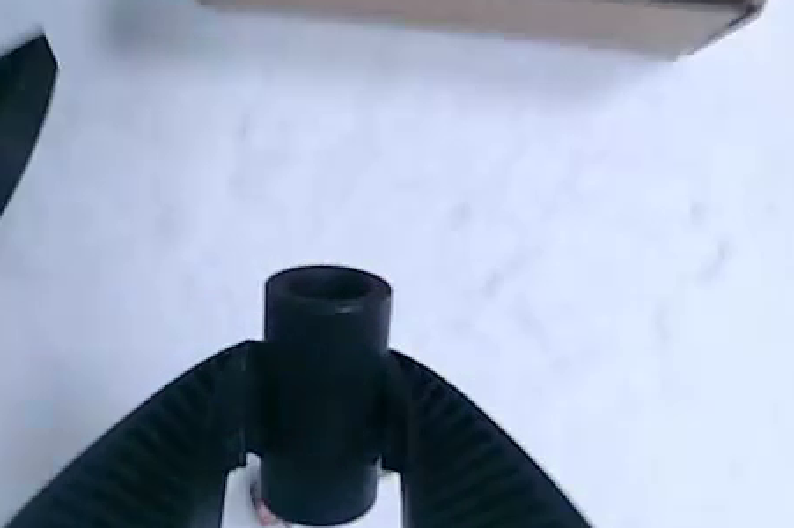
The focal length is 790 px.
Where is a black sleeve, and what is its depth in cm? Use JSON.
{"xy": [326, 410], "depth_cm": 12.8}
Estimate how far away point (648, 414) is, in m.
0.253
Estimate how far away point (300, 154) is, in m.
0.255
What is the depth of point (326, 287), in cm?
14.0
